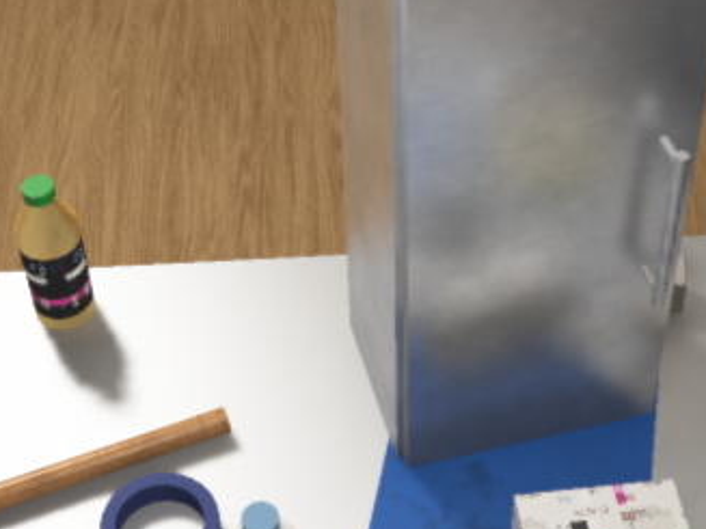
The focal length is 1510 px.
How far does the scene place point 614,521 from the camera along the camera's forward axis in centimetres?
120.2

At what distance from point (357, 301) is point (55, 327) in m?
0.304

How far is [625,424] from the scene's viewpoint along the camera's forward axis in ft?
4.470

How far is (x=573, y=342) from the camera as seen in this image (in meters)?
1.265

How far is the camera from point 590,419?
1.350 metres

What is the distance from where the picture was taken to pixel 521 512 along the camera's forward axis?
120.9 centimetres

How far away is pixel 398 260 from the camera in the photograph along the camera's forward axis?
45.75 inches

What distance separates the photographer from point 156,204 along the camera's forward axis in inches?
113.44

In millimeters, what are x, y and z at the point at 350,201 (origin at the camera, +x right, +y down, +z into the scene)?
(-2, -54, 1304)

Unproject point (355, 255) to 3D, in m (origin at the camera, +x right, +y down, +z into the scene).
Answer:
(0.002, -0.008, 1.340)

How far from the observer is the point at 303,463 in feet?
4.403

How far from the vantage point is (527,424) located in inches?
52.36

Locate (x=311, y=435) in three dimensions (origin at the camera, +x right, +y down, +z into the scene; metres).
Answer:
(-0.037, 0.153, 1.364)
